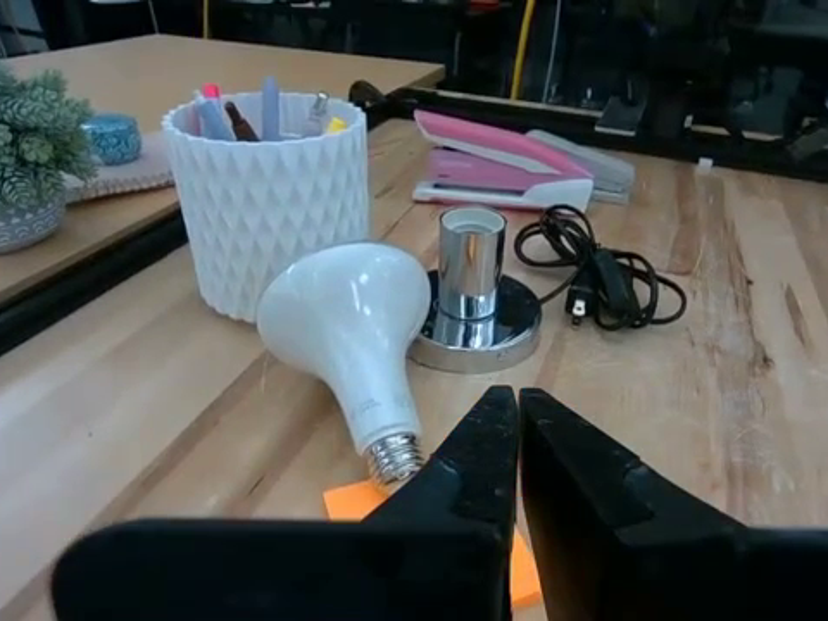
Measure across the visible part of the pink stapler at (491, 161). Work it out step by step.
Actual size ≈ 14.4 cm
Endpoints: (430, 156), (585, 169)
Apparent size = √((585 - 430)² + (169 - 156)²) = 156 px
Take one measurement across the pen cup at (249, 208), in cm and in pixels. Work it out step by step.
Actual size ≈ 11.2 cm
Endpoints: (183, 215), (368, 198)
Apparent size = √((368 - 183)² + (215 - 198)²) = 186 px
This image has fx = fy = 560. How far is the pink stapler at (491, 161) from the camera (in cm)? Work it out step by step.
Depth = focal length × actual size / apparent size = 560 × 14.4 / 156 = 51.7 cm
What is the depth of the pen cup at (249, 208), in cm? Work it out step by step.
Depth = focal length × actual size / apparent size = 560 × 11.2 / 186 = 33.7 cm
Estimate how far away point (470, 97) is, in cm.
83.9
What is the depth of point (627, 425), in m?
0.304
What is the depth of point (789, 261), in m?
0.456
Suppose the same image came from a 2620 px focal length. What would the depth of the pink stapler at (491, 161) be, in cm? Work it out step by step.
Depth = focal length × actual size / apparent size = 2620 × 14.4 / 156 = 241.8 cm
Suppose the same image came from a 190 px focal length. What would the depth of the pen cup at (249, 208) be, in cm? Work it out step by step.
Depth = focal length × actual size / apparent size = 190 × 11.2 / 186 = 11.4 cm
